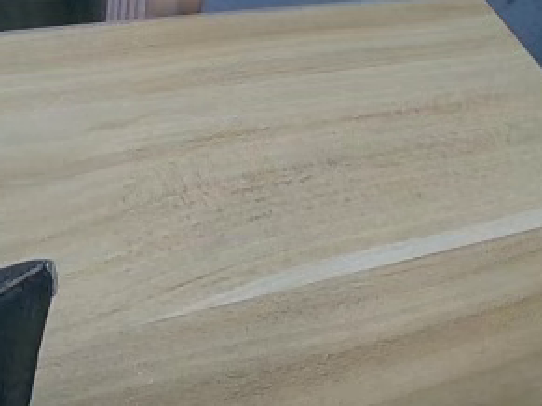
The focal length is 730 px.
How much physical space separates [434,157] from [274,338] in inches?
3.06

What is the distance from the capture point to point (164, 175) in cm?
18.6

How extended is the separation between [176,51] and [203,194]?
0.060 metres

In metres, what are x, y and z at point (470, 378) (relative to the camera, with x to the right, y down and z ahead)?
(0.044, 0.039, 0.164)

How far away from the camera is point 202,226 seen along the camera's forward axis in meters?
0.178

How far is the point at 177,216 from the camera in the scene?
178 millimetres

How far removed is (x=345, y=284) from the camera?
0.573 feet

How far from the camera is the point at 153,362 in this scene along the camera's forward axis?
0.152 metres

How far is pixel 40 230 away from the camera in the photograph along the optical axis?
0.168 metres

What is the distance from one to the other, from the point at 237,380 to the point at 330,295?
32 mm

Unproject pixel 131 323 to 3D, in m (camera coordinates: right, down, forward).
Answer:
(-0.030, 0.026, 0.157)

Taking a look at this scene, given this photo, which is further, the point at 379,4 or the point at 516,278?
the point at 379,4

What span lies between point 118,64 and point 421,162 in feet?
0.302

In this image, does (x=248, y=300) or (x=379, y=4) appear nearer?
(x=248, y=300)

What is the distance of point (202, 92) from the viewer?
0.692 feet

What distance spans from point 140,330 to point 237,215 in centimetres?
4.1

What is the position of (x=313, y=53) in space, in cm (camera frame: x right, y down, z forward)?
(1.3, -4.7, 23.2)

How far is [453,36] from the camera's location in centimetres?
24.9

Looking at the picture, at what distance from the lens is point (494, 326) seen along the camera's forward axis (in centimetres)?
17.5
